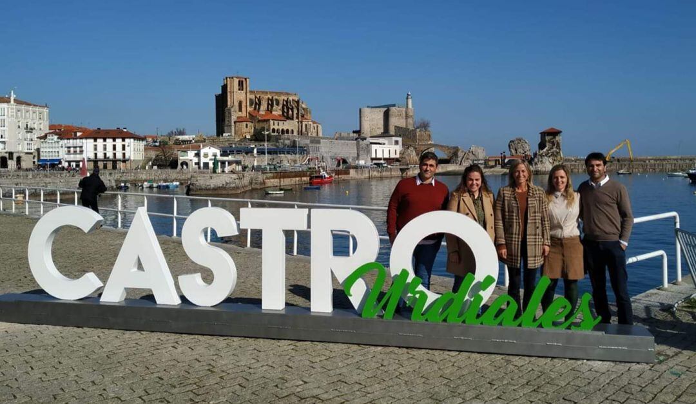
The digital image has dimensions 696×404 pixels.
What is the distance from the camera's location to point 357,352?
528 cm

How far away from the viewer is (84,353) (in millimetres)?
5305

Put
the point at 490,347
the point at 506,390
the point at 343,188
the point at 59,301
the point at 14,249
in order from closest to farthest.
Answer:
1. the point at 506,390
2. the point at 490,347
3. the point at 59,301
4. the point at 14,249
5. the point at 343,188

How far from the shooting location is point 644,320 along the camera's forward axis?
601cm

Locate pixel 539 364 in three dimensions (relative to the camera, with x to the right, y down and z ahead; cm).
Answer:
(156, 132, 491)

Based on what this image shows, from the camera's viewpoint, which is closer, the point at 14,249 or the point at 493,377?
the point at 493,377

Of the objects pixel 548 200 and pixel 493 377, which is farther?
pixel 548 200

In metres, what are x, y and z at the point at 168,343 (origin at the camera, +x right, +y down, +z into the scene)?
(-1.67, 1.32, 5.60)

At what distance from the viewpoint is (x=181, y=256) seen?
10.5 meters

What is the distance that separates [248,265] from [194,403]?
5.33m

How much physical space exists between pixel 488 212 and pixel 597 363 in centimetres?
156

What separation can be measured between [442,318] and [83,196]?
11.0 m

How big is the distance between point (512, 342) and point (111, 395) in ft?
10.5

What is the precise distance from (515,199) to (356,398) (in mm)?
2319

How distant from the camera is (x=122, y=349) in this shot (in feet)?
17.8

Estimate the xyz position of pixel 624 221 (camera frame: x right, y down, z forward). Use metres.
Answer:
(2.46, 0.17, 5.36)

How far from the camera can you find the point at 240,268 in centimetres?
921

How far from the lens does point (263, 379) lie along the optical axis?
4.60 metres

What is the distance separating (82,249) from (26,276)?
2614mm

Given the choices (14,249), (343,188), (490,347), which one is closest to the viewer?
(490,347)

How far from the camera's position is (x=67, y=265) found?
9648mm

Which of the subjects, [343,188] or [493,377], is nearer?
[493,377]

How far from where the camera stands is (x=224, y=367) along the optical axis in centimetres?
491
